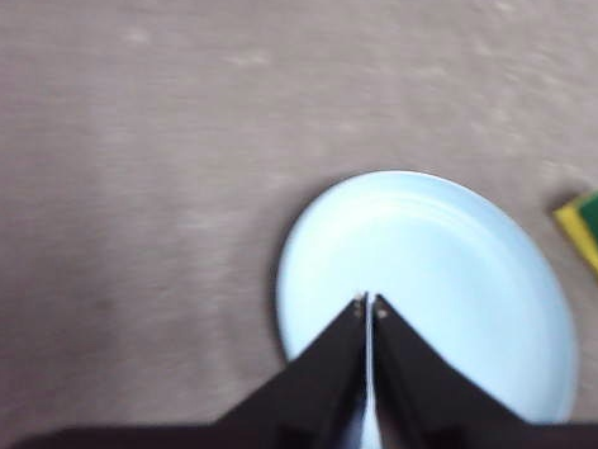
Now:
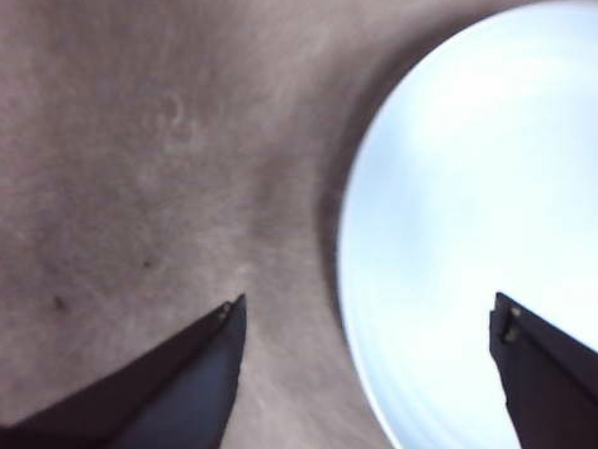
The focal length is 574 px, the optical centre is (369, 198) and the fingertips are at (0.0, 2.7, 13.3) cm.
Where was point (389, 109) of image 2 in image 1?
[316, 209]
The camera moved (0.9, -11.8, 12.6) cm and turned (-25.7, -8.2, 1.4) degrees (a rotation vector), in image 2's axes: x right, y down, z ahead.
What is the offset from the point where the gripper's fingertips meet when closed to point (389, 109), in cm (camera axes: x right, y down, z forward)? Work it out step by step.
Match in image 1: (316, 209)
Lens distortion: small
With the camera's turn undone = (316, 209) rotated by (25.7, 8.2, -1.4) degrees = (396, -64)
Parallax in y = -64 - 109 = -173 px
Pixels from centre = -64 - 198 = -262 px
Depth = (focal length · move down - pixels from centre · move ahead) / parallax = (574 · (-11.8) - (-262) · 12.6) / (-173) = (-6773.2 - (-3301.2)) / (-173) = -3472 / (-173) = 20.1 cm
Right of the camera = (x - centre x) · depth / focal length = (389 - 369) · 20.1 / 574 = 0.7 cm
Down from the camera = (y - centre y) · depth / focal length = (109 - 198) · 20.1 / 574 = -3.1 cm
Offset = (right, down, depth) - fingertips = (0.7, -3.1, 20.1) - (0.0, 2.7, 13.3) = (0.7, -5.8, 6.8) cm
Between the fingers? no
